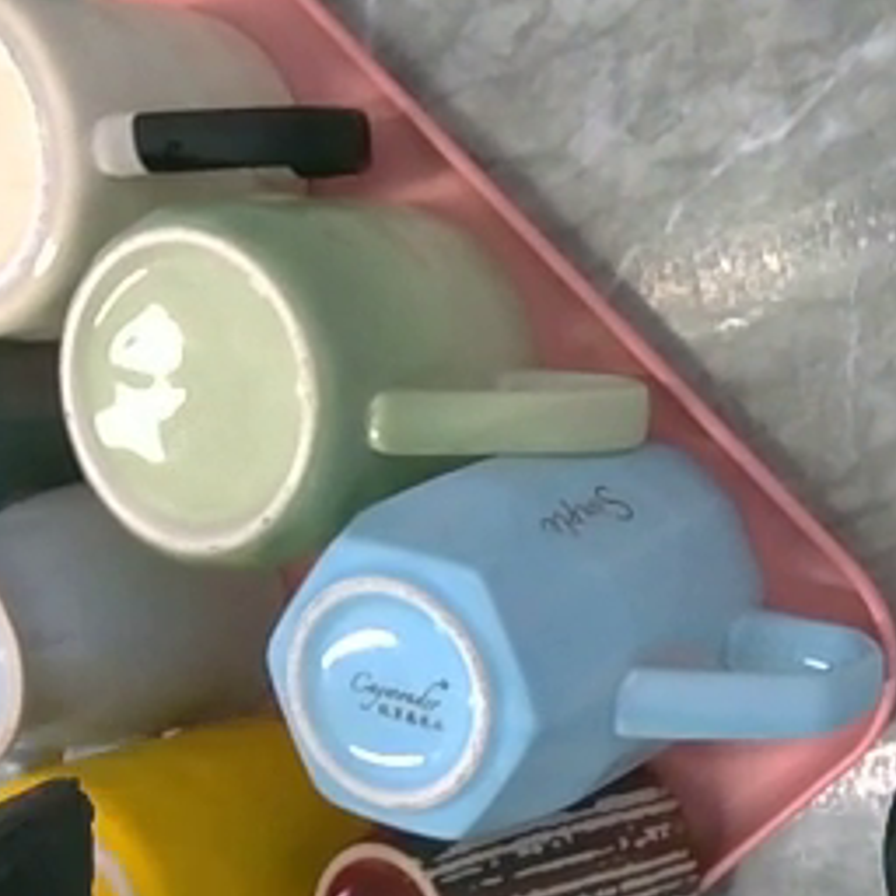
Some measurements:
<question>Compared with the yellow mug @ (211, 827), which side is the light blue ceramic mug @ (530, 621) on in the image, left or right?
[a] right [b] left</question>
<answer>a</answer>
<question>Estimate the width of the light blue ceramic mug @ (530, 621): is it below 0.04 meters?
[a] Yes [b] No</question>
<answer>b</answer>
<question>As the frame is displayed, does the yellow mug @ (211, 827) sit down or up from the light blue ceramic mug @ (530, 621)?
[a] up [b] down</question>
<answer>b</answer>
